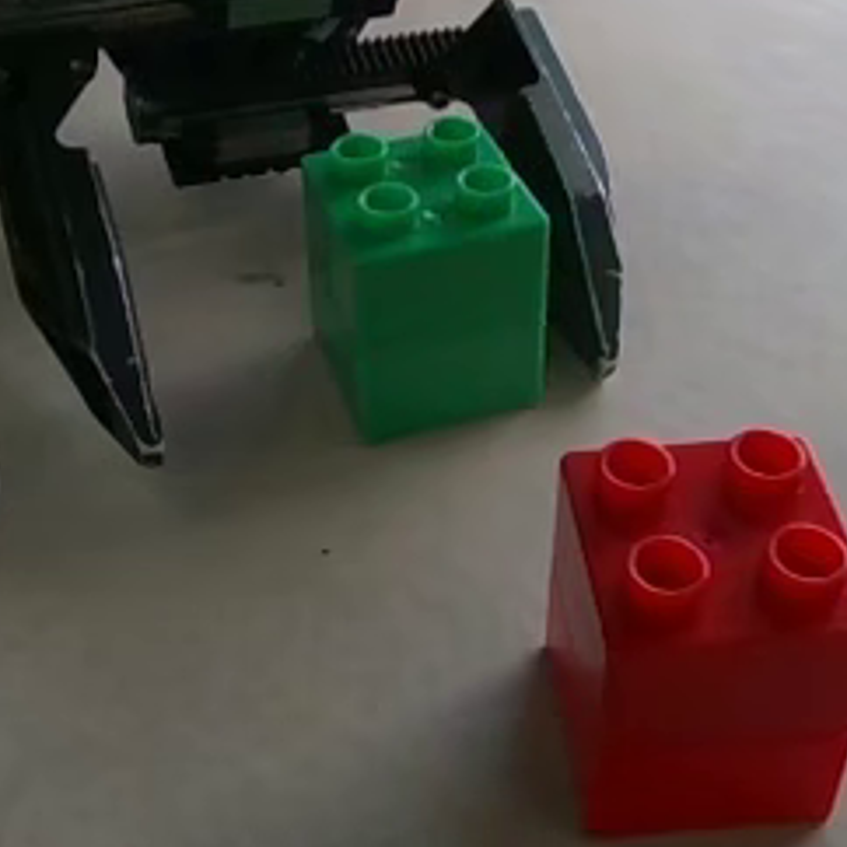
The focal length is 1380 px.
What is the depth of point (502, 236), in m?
0.210
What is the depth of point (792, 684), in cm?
15.2
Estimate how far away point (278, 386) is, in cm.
23.6
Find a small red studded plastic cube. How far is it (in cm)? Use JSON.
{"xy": [715, 621], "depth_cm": 14.9}
